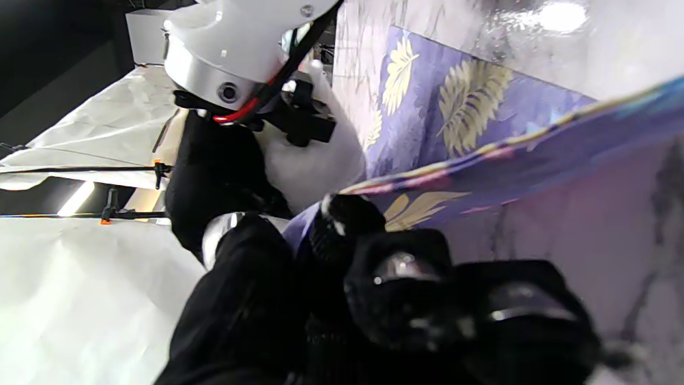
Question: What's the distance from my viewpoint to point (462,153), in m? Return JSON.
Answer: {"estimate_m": 0.269}

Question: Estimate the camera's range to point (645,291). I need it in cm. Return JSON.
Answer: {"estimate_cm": 13.6}

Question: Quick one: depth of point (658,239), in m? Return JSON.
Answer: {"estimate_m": 0.133}

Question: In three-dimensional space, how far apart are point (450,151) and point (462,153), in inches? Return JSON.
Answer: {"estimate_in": 0.7}

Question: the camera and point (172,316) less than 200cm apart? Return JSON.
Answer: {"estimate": true}

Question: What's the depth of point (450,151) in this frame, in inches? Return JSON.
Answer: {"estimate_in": 11.2}

